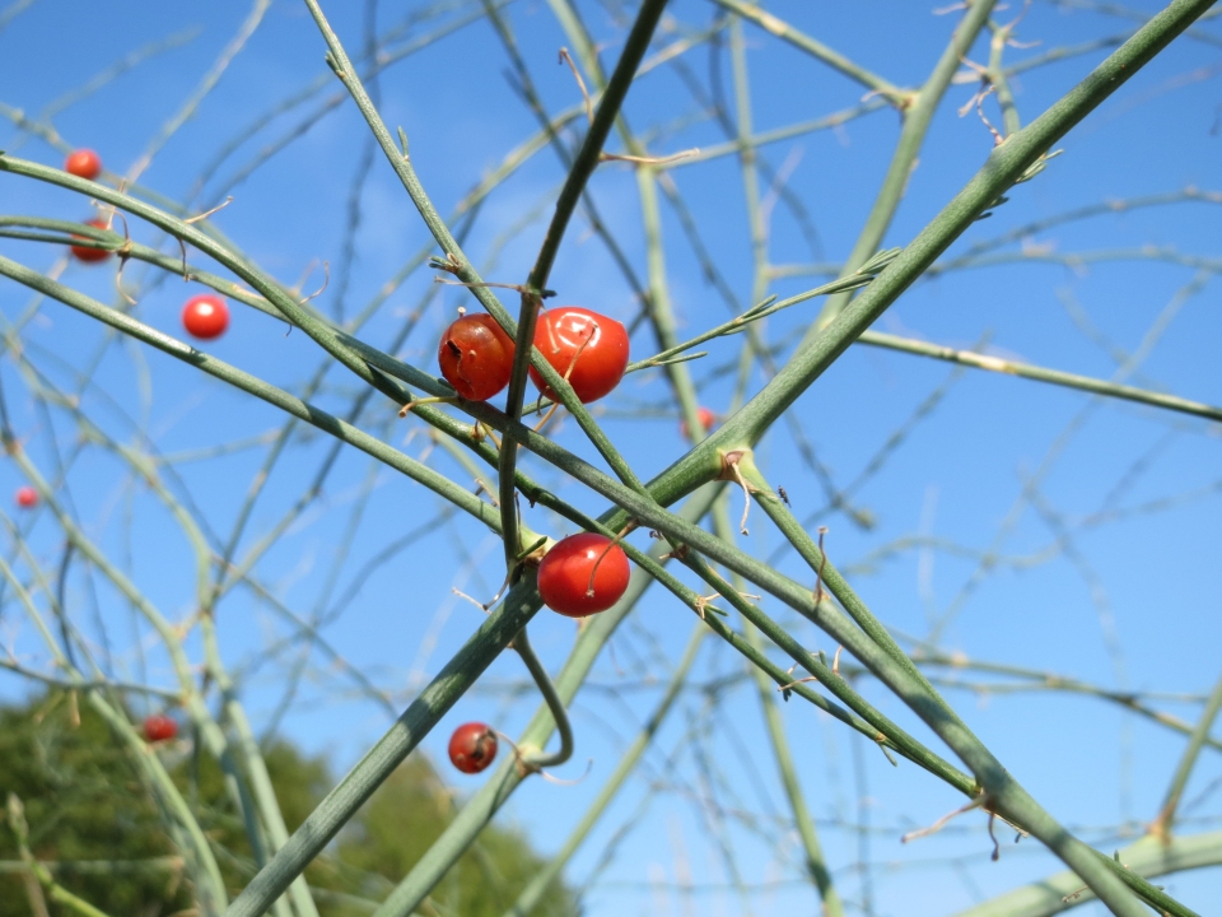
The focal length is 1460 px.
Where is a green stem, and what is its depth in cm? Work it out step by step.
Location: (551, 704)
Edges: (525, 628), (556, 766)
Span in pixels = sqrt((556 - 525)^2 + (766 - 628)^2) = 141 px
Physical span: about 1.2 cm
Depth = focal length * physical span / span in pixels = 1460 * 1.2 / 141 = 12.4 cm
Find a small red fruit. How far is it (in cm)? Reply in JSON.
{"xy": [582, 350], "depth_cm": 9.6}
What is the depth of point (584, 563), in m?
0.10
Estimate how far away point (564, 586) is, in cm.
9.5
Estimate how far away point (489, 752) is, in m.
0.14
